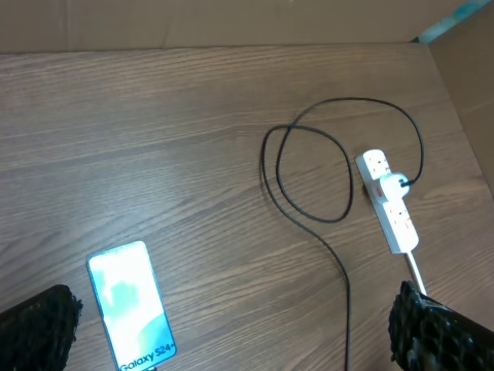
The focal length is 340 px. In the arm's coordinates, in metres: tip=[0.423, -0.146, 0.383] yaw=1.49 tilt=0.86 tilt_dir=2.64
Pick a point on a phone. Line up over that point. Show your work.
Phone: at (136, 323)
Going straight down, the gripper lands at: (109, 293)
Gap right in the picture ≈ 0.037 m
Gap up in the picture ≈ -0.036 m
Picture right, in the arm's axes = (cos(yaw), sin(yaw)) = (cos(1.49), sin(1.49)) = (0.081, 0.997)
Picture up, in the arm's axes = (-sin(yaw), cos(yaw)) = (-0.997, 0.081)
Move = gap right * picture right + gap up * picture up = 0.037 * (0.081, 0.997) + (-0.036) * (-0.997, 0.081) = (0.039, 0.034) m
Goal = tip + move = (0.423, -0.146) + (0.039, 0.034) = (0.462, -0.112) m
Length of the move = sqrt(0.039^2 + 0.034^2) = 0.052 m
Already lined up (within 0.02 m)? 0.052 >= 0.02, so no
